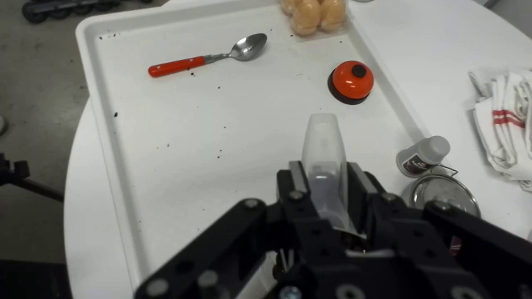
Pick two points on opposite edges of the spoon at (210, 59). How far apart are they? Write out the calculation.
Real size ≈ 17.7 cm
Opposite edges: (155, 77), (265, 43)
Size in pixels = √((265 − 155)² + (77 − 43)²) = 115 px
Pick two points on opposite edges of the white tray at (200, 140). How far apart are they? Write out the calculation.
Real size ≈ 44.7 cm
Opposite edges: (104, 154), (398, 89)
Size in pixels = √((398 − 104)² + (154 − 89)²) = 301 px
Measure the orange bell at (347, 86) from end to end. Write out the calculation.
Real size ≈ 6.4 cm
Opposite edges: (339, 100), (363, 64)
Size in pixels = √((363 − 339)² + (100 − 64)²) = 43 px
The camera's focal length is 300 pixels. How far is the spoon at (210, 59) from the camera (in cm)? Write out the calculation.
Depth = focal length × real size / size in pixels = 300 × 17.7 / 115 = 46.2 cm
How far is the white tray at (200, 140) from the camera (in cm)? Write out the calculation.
Depth = focal length × real size / size in pixels = 300 × 44.7 / 301 = 44.6 cm
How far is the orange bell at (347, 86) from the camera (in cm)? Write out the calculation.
Depth = focal length × real size / size in pixels = 300 × 6.4 / 43 = 44.7 cm
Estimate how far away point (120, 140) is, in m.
0.417
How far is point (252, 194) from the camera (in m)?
0.413
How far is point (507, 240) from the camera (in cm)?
10.1
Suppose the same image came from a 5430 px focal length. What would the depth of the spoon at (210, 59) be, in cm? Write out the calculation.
Depth = focal length × real size / size in pixels = 5430 × 17.7 / 115 = 835.7 cm
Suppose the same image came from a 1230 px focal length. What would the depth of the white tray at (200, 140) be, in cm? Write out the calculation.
Depth = focal length × real size / size in pixels = 1230 × 44.7 / 301 = 182.7 cm
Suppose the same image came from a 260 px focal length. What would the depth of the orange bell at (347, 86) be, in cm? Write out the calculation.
Depth = focal length × real size / size in pixels = 260 × 6.4 / 43 = 38.7 cm
